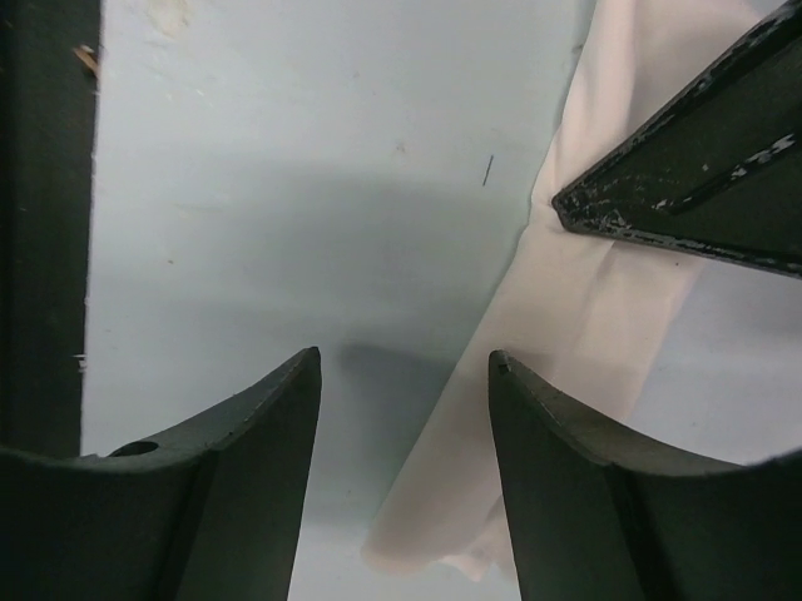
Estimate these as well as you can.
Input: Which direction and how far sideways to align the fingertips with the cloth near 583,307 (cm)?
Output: About 6.0 centimetres right.
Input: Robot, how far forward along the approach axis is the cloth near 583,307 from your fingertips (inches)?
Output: Something like 0.8 inches.
